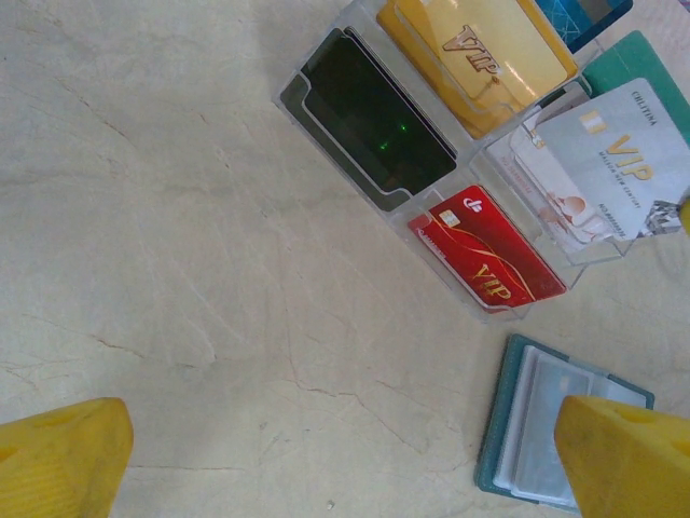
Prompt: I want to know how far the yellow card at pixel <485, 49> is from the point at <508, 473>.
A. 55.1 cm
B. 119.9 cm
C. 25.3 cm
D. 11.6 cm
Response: C. 25.3 cm

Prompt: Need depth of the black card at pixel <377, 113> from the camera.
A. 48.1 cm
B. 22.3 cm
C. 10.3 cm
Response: B. 22.3 cm

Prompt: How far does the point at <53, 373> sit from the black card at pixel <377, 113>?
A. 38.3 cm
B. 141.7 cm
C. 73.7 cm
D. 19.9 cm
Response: D. 19.9 cm

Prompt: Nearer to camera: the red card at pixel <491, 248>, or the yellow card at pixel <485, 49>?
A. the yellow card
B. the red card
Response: A. the yellow card

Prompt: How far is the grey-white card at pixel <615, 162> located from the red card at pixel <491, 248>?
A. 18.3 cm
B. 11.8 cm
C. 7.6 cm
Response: C. 7.6 cm

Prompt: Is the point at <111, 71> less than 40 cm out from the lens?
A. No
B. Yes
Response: B. Yes

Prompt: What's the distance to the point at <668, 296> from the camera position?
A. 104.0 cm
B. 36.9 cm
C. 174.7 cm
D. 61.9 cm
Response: B. 36.9 cm

